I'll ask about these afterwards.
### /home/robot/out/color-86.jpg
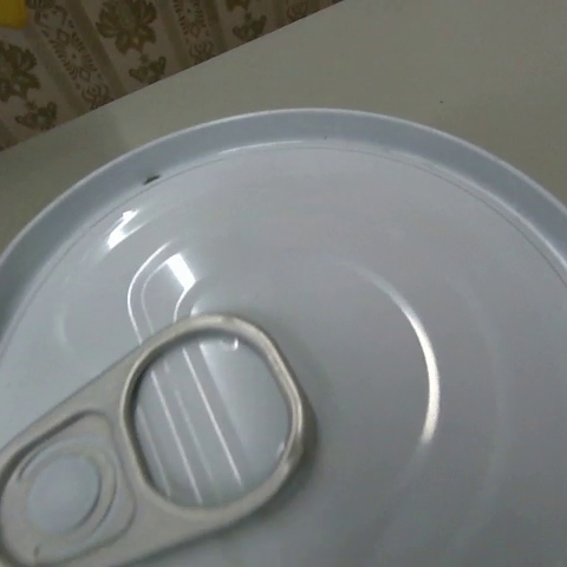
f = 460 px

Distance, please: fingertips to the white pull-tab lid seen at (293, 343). 3.2 cm
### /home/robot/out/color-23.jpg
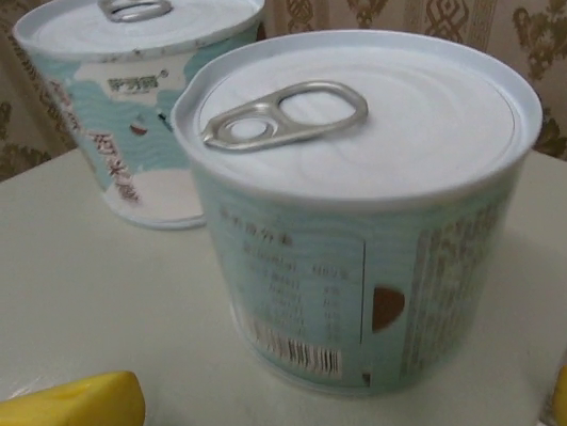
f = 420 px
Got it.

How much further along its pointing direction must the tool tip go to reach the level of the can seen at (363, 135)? 0.8 cm
